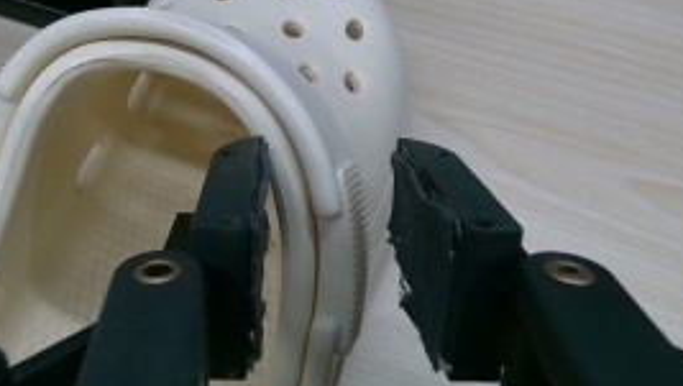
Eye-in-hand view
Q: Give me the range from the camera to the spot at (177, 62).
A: 4.0 in
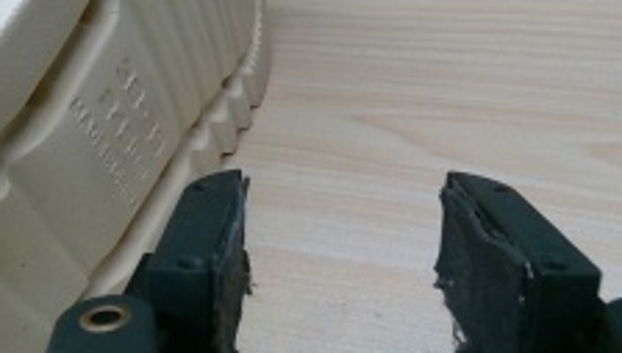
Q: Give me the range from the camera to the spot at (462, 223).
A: 3.6 in
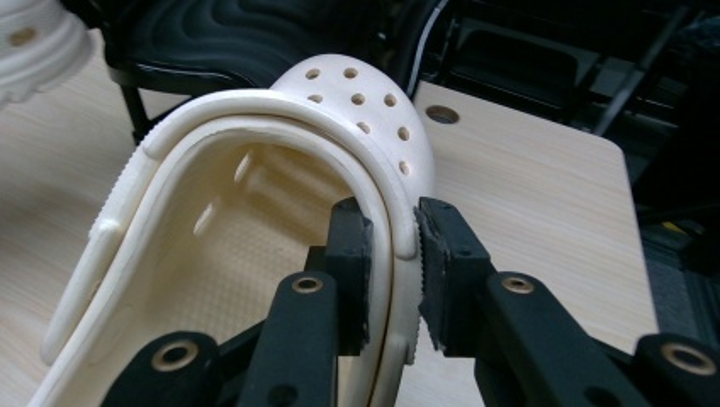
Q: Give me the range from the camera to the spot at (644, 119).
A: 79.5 in
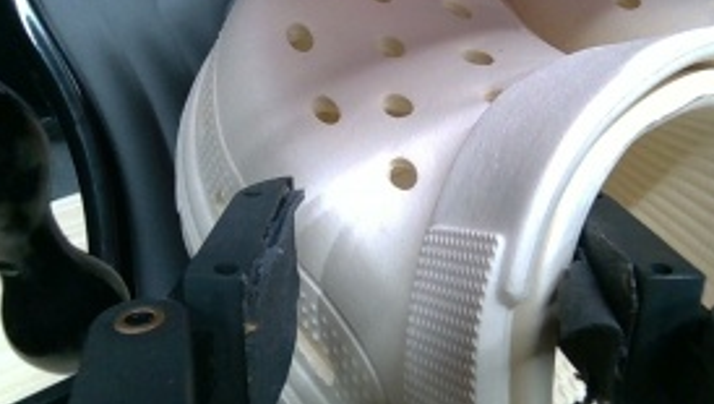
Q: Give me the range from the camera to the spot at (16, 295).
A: 2.9 in
